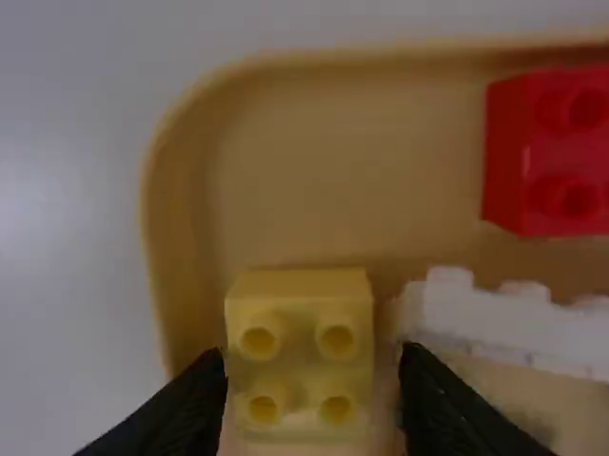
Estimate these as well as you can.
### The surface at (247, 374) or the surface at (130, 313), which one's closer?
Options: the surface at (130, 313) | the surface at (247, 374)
the surface at (247, 374)

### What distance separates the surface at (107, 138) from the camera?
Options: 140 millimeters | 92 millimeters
92 millimeters

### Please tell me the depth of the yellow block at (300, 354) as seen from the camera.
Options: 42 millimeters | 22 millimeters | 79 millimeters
79 millimeters

